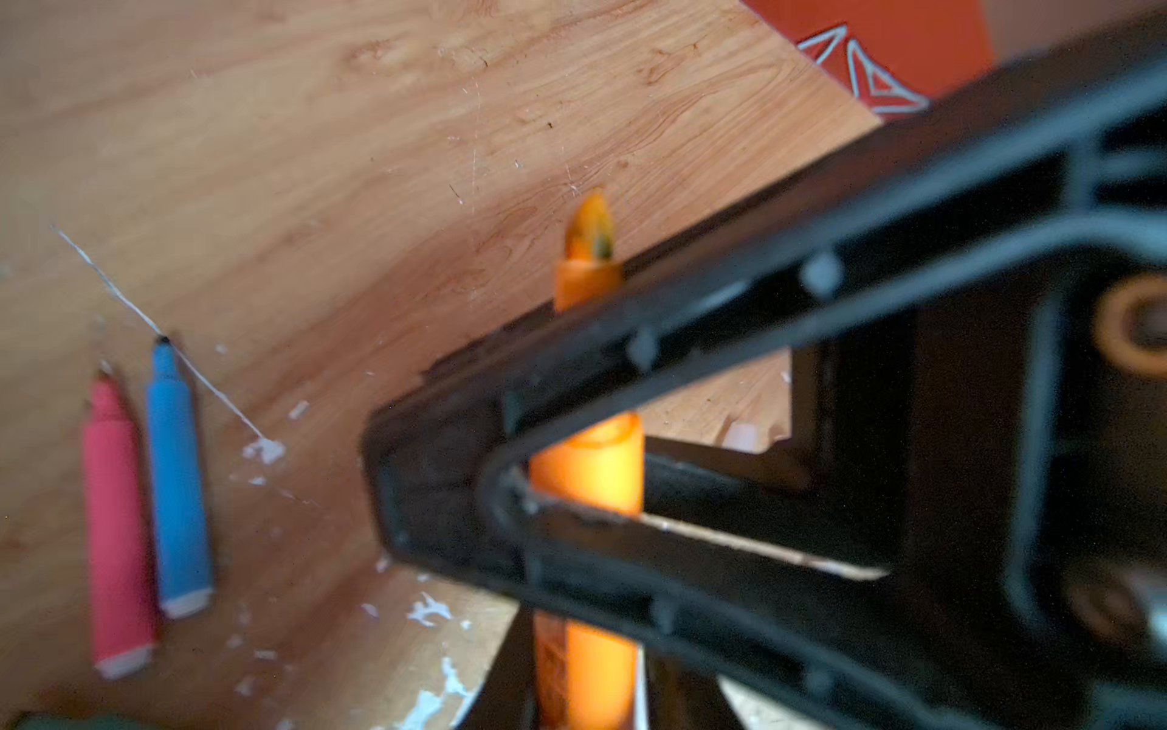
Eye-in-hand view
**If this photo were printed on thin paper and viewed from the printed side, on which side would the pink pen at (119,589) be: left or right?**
left

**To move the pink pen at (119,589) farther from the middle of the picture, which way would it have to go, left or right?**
left

